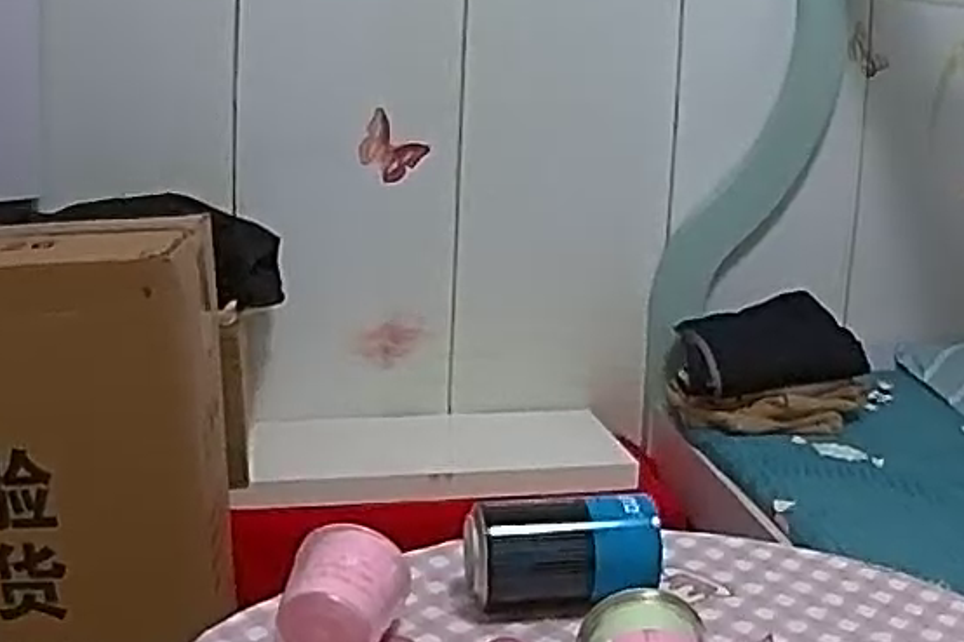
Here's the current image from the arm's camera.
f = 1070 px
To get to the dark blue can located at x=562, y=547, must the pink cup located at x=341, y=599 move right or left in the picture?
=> right
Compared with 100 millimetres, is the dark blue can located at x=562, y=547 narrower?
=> yes
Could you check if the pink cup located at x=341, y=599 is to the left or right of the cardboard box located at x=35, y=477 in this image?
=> right
